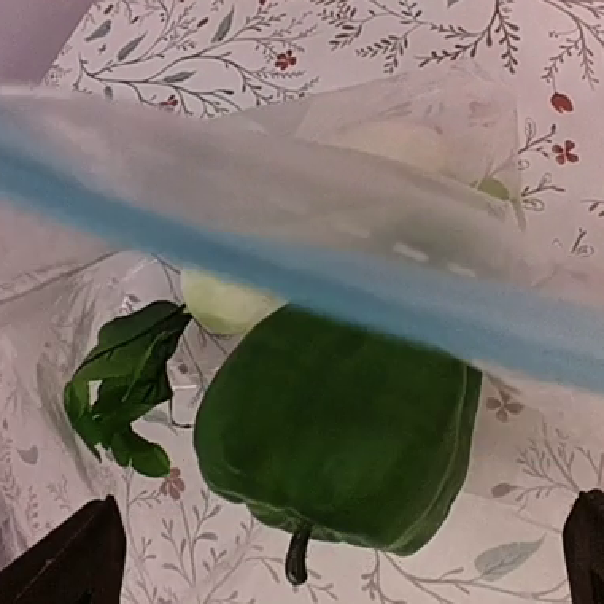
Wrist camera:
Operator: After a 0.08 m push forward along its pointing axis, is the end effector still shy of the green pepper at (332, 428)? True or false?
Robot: false
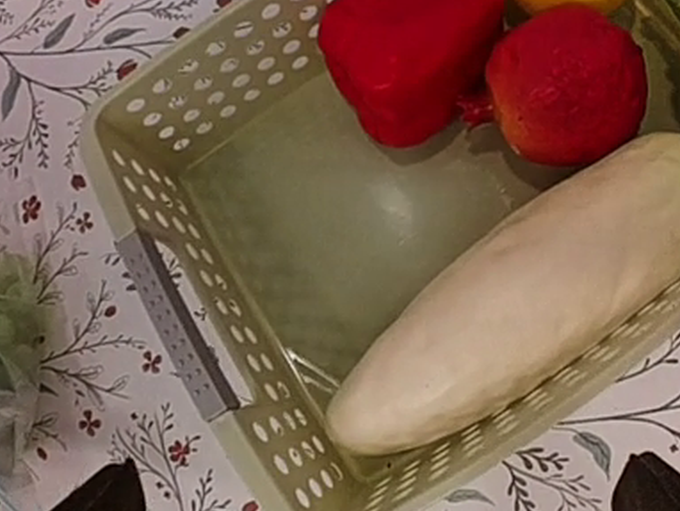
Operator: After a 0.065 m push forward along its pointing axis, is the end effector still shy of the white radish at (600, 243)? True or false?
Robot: true
